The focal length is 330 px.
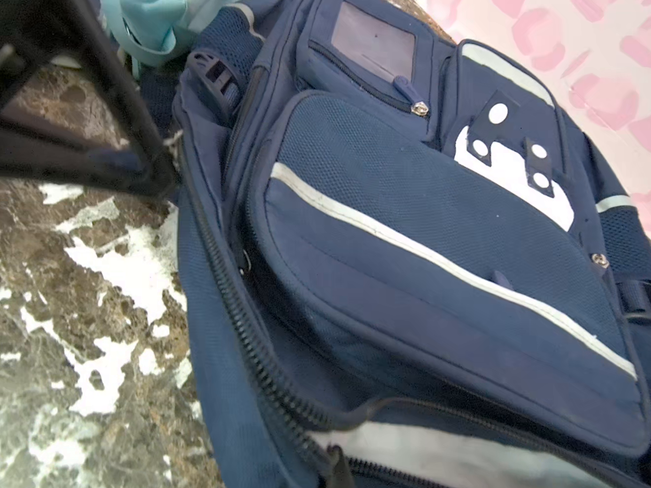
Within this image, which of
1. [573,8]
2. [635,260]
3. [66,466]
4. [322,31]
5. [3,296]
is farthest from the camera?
[573,8]

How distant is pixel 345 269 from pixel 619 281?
0.26 meters

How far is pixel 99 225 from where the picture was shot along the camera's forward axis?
205mm

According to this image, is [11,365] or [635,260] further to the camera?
[635,260]

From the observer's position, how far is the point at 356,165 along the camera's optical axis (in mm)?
182

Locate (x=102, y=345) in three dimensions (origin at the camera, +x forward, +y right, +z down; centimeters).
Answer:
(17.8, -12.3, 5.3)

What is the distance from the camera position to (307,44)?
0.23 m

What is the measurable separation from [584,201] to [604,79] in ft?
0.79

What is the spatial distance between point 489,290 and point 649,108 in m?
0.41

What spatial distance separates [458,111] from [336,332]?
20.7cm

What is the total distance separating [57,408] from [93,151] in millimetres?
124

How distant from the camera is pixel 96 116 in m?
0.24

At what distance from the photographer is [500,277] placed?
0.608ft

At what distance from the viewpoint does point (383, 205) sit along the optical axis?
176 millimetres

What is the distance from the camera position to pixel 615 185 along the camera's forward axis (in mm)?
313

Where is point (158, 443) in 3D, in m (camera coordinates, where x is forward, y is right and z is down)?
(0.167, -0.087, 0.097)

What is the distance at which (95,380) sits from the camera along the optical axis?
17.0 cm

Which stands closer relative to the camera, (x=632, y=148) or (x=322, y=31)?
(x=322, y=31)

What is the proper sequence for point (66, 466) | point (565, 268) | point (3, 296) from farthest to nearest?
point (565, 268)
point (3, 296)
point (66, 466)

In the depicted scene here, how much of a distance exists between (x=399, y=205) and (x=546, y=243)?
10.7cm

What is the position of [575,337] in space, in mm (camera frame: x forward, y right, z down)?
(187, 137, 48)

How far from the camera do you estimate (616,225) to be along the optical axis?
11.59 inches
